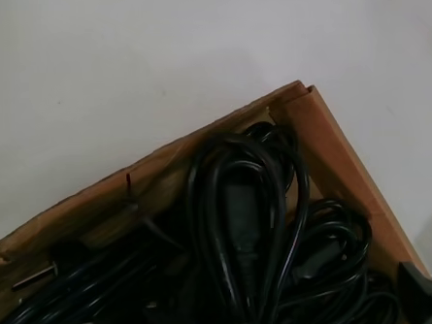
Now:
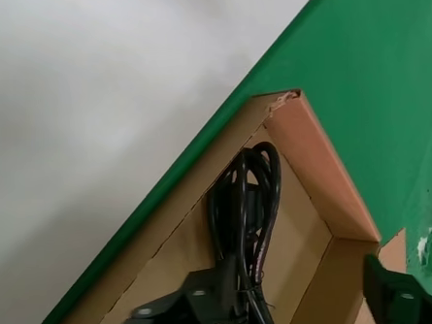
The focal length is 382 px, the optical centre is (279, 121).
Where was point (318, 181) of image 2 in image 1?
out of view
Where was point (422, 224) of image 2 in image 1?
out of view
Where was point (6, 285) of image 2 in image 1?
out of view
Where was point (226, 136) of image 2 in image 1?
out of view
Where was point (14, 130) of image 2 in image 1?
out of view
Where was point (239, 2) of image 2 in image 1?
out of view
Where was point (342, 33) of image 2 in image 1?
out of view
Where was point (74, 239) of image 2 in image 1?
out of view
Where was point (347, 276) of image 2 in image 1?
out of view
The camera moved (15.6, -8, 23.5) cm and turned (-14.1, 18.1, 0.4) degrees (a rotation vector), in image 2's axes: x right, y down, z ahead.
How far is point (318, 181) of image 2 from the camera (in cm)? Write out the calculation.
In image 1: out of view, so can't triangulate
Depth ~ 33.2 cm
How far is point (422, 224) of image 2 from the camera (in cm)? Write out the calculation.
In image 1: out of view, so can't triangulate
Depth ~ 56.3 cm
